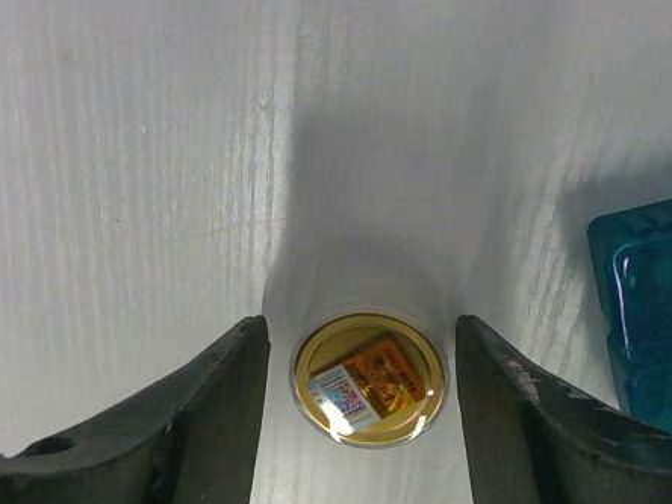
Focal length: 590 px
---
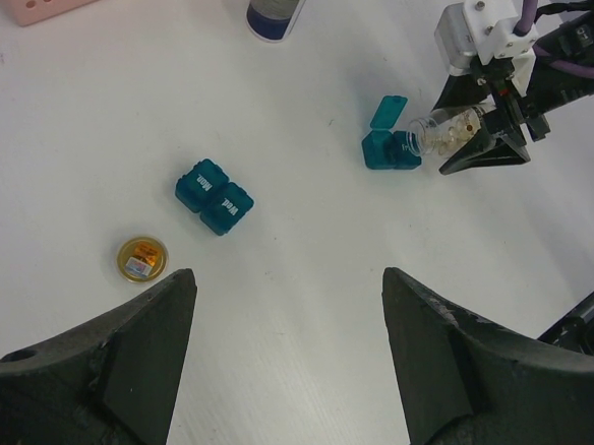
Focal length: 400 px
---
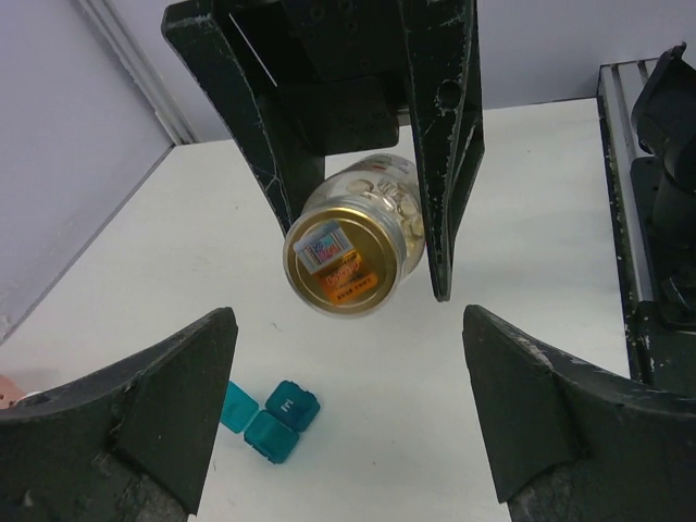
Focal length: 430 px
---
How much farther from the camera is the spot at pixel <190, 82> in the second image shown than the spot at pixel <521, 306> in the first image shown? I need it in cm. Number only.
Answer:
23.1
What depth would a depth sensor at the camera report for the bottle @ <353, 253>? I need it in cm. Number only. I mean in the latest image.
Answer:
13.5
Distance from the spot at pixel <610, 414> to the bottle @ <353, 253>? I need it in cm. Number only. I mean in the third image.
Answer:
8.5
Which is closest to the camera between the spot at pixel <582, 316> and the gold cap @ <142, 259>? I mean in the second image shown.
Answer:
gold cap @ <142, 259>
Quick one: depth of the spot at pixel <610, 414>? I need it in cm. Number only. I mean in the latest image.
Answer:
6.4
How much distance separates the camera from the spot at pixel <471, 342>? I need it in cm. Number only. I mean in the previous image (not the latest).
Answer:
7.8
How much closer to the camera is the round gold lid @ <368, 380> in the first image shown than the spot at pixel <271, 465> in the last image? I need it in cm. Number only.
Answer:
19.6
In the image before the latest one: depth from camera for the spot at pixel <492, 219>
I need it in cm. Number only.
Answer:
46.0
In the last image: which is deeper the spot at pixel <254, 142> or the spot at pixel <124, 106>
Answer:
spot at pixel <124, 106>
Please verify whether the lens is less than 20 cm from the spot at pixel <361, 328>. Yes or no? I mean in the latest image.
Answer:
No
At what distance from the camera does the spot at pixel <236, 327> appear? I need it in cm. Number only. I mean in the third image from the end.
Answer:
13.7
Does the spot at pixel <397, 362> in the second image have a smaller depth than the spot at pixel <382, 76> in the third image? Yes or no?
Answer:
Yes
